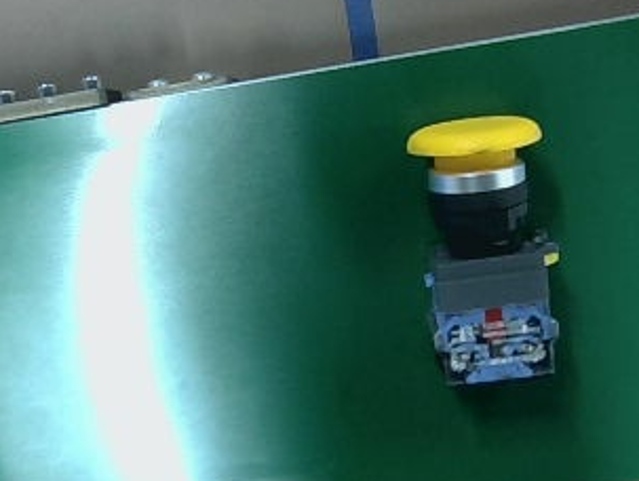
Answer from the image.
> Give me the depth of the spot at pixel <448, 420>.
That's 326 mm.
> Is the spot at pixel <599, 127> less than 200 mm from the camera?
no
> Checking: how far is the spot at pixel <538, 420> from my camera right now?
Estimated at 325 mm.
> How far is the spot at pixel <159, 266> located from the spot at pixel <125, 300>?
approx 16 mm
> depth from camera for the spot at pixel <159, 266>
It's 322 mm away.
> What distance separates the spot at pixel <408, 209> from the camera?
About 317 mm from the camera.
> Give the depth of the spot at pixel <597, 444> relative to the camera.
325 mm, roughly.
> Find the depth of the spot at pixel <125, 300>.
Its depth is about 324 mm.
